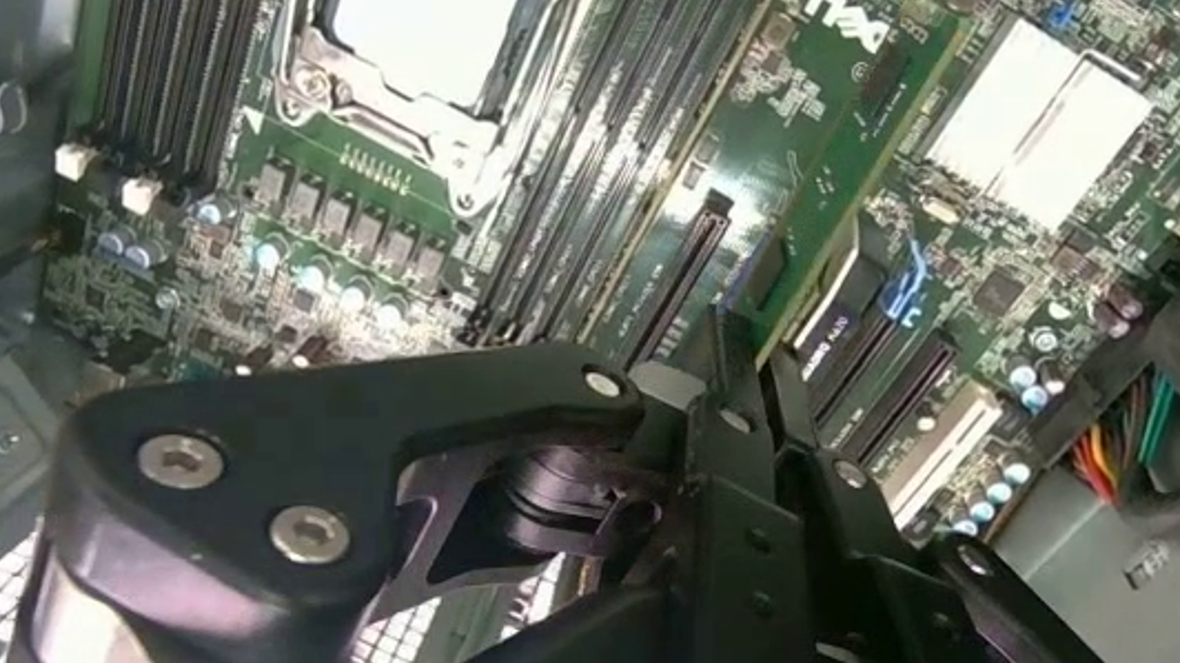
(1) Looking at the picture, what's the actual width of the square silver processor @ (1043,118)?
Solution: 43 mm
